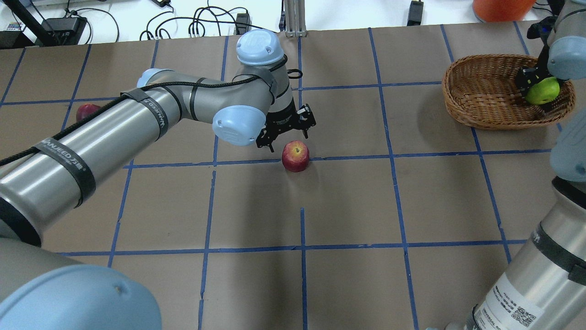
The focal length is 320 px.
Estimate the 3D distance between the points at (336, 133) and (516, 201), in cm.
48.5
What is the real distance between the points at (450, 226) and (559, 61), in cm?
41.2
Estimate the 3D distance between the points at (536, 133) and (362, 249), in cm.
58.2
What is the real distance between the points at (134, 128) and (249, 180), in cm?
46.0
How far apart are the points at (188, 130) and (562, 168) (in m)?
0.857
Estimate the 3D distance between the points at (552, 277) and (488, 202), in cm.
47.5
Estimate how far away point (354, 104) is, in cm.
94.6
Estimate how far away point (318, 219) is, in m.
0.810
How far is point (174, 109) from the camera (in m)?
0.500
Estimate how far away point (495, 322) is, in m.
0.424
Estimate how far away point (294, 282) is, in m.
0.753
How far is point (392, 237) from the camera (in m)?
0.782
